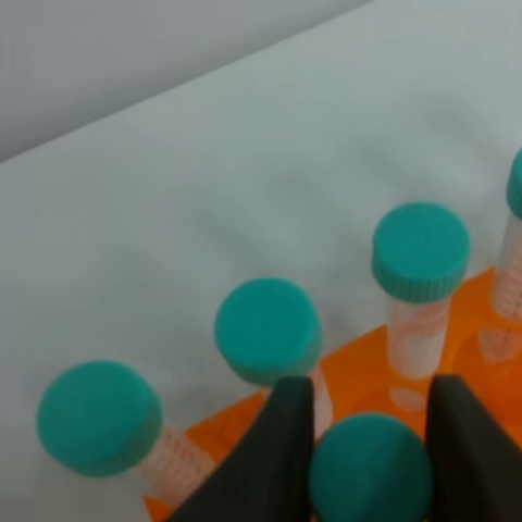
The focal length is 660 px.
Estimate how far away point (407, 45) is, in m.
0.326
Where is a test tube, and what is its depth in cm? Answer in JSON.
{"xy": [371, 472], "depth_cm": 10.2}
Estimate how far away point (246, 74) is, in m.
0.318
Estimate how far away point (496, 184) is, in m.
0.275
